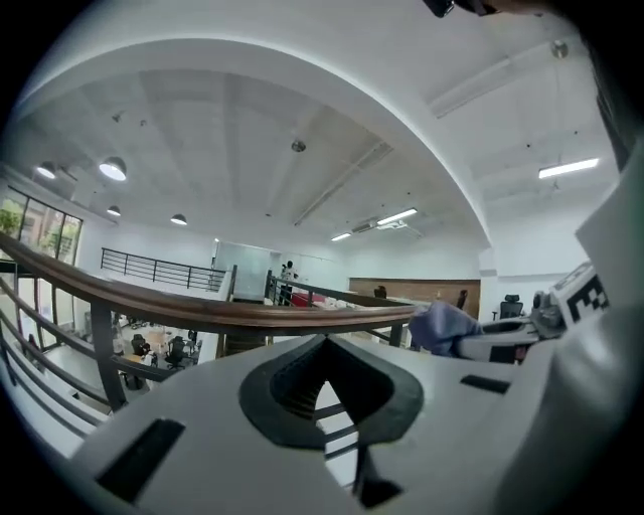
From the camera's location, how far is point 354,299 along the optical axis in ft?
4.189

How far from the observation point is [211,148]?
2550 mm

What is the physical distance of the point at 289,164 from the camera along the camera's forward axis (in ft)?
10.633

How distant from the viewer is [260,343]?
4231mm

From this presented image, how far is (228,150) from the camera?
2703mm

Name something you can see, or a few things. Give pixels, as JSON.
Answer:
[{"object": "handrail", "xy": [201, 314]}]

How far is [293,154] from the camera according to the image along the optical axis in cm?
292.1
